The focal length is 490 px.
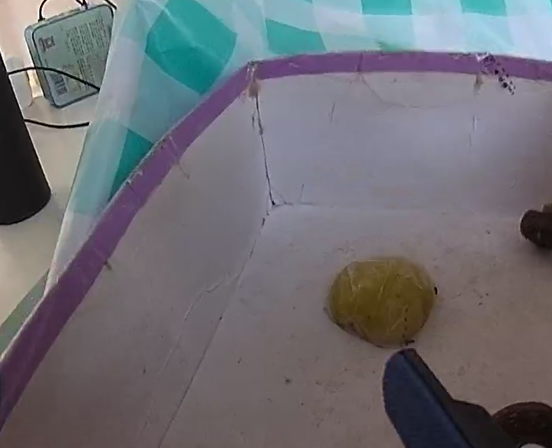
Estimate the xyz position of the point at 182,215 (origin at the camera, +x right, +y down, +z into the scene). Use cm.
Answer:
(-4.9, -0.5, 25.1)

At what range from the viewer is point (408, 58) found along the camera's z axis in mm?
301

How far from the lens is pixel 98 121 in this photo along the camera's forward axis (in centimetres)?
26.1

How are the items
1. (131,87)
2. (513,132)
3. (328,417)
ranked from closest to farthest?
(328,417) → (131,87) → (513,132)

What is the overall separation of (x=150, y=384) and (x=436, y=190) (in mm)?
237

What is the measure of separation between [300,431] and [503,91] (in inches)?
9.63

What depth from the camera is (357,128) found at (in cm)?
33.2

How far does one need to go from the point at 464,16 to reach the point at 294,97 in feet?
0.952

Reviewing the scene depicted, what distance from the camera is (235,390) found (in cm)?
25.3

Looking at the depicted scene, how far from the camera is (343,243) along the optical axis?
13.30 inches

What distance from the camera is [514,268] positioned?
295 millimetres

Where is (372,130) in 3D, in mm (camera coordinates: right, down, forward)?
(69, -64, 330)

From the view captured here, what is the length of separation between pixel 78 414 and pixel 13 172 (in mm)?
275

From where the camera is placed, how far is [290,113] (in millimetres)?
332

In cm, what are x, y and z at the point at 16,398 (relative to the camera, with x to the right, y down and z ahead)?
(-8.2, 5.8, 13.4)

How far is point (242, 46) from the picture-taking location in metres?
0.332

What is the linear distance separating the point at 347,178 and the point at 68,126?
1.253ft

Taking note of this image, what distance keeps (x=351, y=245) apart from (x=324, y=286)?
0.043 metres

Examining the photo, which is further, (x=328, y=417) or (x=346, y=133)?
(x=346, y=133)

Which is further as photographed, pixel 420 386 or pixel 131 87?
pixel 131 87

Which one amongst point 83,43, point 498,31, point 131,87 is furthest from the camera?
point 83,43

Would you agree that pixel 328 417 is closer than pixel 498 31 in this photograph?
Yes

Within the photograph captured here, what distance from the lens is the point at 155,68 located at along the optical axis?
0.294 meters
